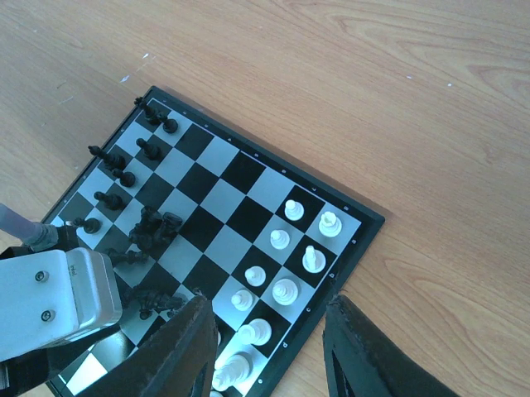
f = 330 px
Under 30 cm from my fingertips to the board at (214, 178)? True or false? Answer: true
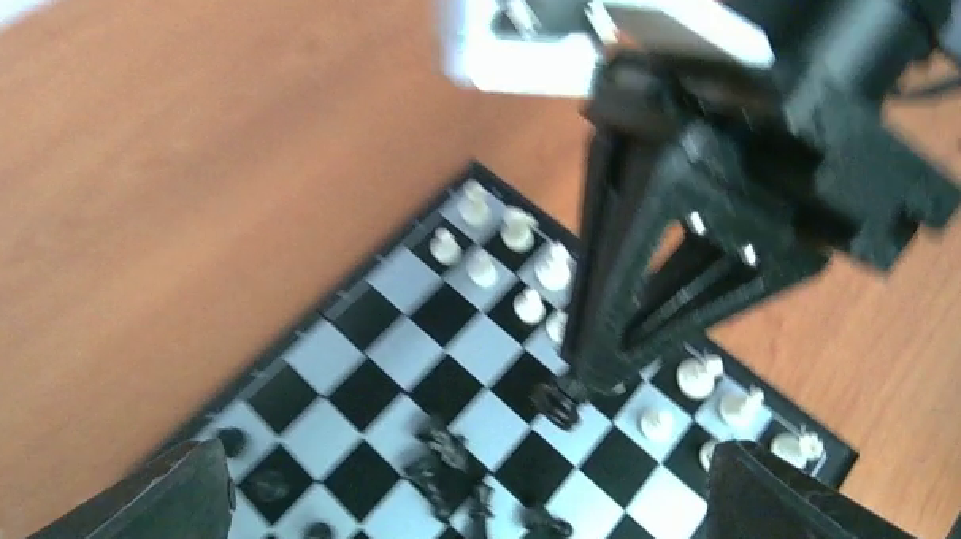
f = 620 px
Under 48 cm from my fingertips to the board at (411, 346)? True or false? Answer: true
